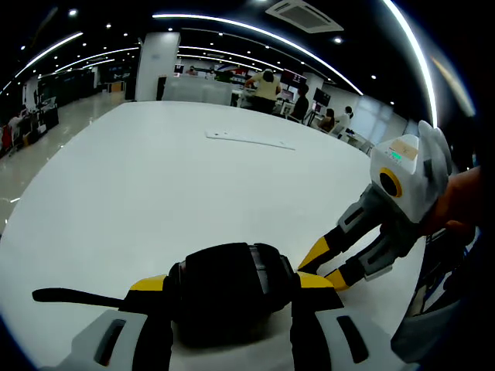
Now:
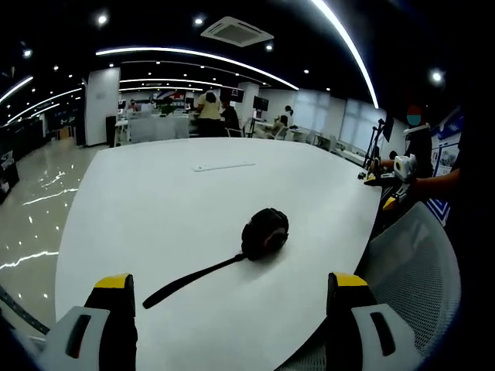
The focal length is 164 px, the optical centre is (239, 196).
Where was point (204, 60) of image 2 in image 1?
[269, 40]
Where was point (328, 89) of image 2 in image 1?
[392, 102]
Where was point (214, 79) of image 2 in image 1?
[279, 62]
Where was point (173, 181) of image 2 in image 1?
[164, 143]
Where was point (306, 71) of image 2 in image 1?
[373, 77]
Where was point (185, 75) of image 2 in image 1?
[248, 52]
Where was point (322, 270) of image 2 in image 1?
out of view
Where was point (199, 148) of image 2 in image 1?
[230, 117]
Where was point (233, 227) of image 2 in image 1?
[188, 238]
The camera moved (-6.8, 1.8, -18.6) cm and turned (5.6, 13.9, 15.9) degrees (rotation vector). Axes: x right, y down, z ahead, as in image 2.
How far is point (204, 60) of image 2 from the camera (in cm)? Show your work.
Same point in image 1: (269, 40)
Lens distortion: too large to triangulate
Depth by eye ≈ 418.6 cm
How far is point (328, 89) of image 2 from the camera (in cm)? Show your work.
Same point in image 1: (392, 102)
Lens distortion: too large to triangulate
Depth by eye ≈ 468.2 cm
